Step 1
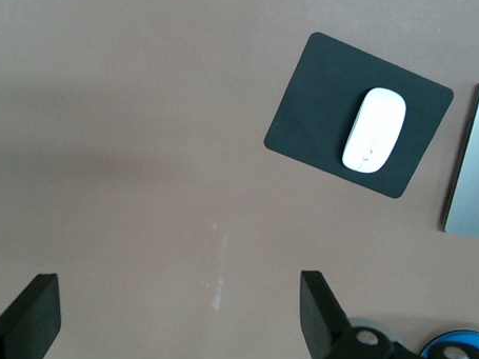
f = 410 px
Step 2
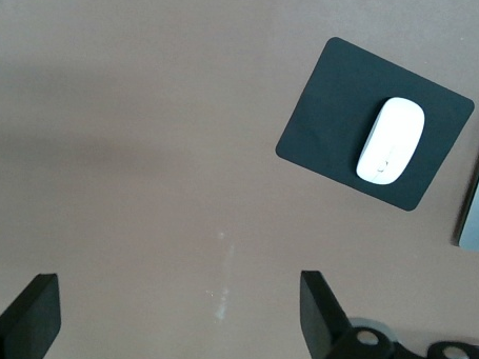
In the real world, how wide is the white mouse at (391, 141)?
It's about 0.062 meters across.
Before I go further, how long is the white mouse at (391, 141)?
0.108 meters end to end.
